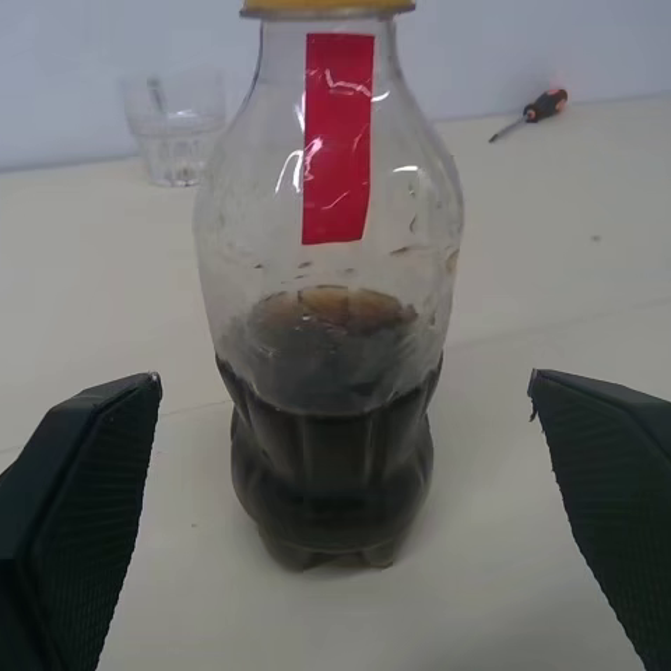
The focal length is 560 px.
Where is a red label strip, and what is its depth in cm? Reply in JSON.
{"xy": [338, 59], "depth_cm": 9.2}
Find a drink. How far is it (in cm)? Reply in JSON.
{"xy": [333, 448], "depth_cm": 13.3}
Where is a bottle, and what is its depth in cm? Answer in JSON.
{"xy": [329, 203], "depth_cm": 10.2}
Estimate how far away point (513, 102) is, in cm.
60.1
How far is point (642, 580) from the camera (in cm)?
7.1
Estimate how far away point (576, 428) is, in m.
0.087
